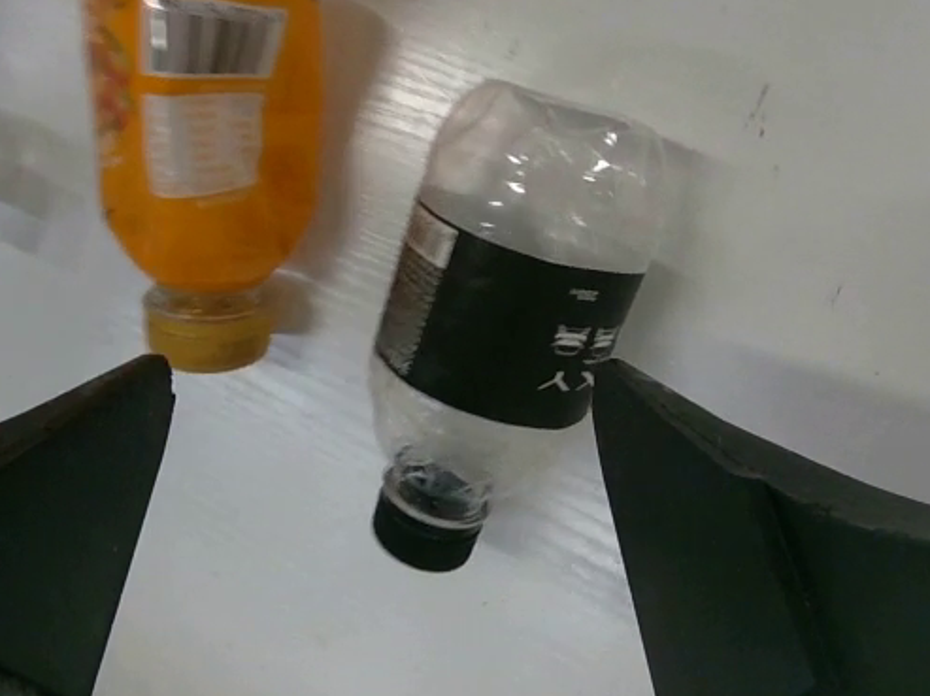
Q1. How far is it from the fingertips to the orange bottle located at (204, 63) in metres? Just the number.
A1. 0.093

